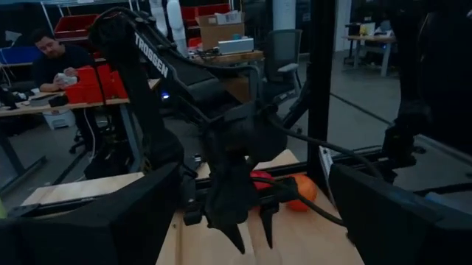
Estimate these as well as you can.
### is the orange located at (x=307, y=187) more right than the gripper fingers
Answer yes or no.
yes

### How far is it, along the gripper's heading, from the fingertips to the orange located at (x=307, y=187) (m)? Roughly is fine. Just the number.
0.34

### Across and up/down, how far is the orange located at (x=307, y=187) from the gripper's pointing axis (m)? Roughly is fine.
right: 0.13 / down: 0.22

